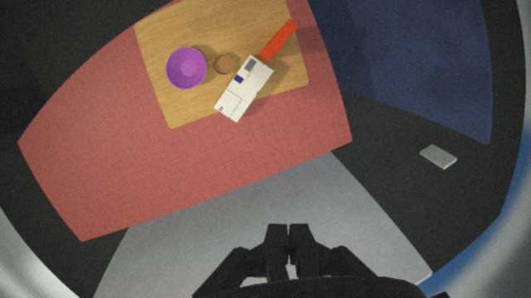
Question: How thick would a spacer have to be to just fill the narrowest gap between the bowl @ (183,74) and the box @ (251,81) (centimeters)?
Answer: 5.8 centimeters

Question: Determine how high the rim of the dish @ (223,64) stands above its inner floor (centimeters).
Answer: 1.3 centimeters

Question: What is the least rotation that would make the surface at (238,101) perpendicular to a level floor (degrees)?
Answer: 90 deg

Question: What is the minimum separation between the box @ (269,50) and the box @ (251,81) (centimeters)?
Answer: 1.0 centimeters

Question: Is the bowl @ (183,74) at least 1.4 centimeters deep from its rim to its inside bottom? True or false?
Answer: true

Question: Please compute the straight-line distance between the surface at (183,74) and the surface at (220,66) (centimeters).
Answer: 9.2 centimeters

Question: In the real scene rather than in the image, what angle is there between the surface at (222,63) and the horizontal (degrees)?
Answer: 0 deg

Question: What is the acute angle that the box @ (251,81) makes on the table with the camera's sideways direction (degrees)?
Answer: 54 deg

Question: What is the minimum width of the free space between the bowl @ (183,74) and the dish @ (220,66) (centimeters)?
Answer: 1.7 centimeters

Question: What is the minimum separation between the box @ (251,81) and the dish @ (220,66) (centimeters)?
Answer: 1.3 centimeters

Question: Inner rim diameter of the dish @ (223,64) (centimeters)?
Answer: 4.7 centimeters

